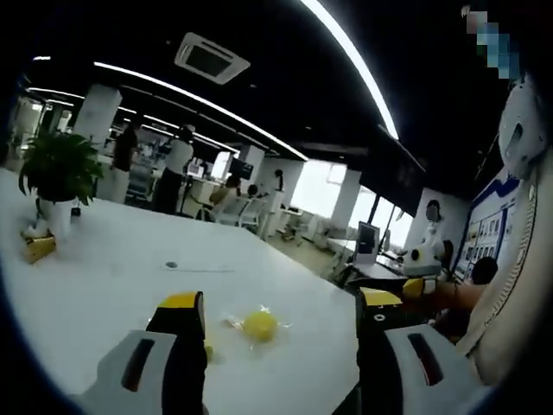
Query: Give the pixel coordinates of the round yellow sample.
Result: [259, 325]
